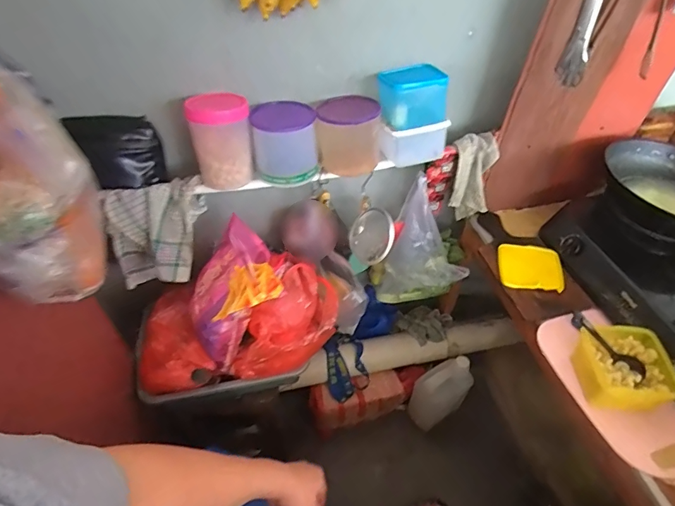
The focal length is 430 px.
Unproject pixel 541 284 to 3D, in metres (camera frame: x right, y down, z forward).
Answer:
(0.474, 0.074, 0.990)

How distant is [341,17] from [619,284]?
2.685 feet

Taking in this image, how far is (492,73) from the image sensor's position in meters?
1.027

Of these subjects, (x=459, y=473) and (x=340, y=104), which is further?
(x=459, y=473)

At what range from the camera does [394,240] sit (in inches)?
47.19

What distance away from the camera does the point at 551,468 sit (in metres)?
1.306

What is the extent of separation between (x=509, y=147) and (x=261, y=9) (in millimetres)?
657

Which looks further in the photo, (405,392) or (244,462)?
(405,392)

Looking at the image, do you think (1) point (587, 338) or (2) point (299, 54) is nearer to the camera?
(1) point (587, 338)

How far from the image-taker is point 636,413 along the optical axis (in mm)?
774

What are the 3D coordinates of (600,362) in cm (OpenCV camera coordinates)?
(49.5, 20.6, 80.4)

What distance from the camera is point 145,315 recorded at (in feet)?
3.898

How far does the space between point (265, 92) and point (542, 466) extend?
135.5 cm

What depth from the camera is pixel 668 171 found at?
1.055 m

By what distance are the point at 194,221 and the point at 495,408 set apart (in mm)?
1145

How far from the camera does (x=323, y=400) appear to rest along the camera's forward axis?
1.402m

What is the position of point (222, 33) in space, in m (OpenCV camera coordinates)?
(-0.222, -0.422, 0.823)

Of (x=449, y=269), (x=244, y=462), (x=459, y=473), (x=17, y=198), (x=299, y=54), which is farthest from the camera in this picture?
(x=459, y=473)

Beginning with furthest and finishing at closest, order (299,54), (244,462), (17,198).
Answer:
(299,54) → (244,462) → (17,198)

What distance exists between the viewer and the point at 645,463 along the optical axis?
0.749 meters

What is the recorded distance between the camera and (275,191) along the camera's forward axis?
102.4cm

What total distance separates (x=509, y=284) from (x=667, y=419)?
0.375 metres

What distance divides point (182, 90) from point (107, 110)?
15.3cm
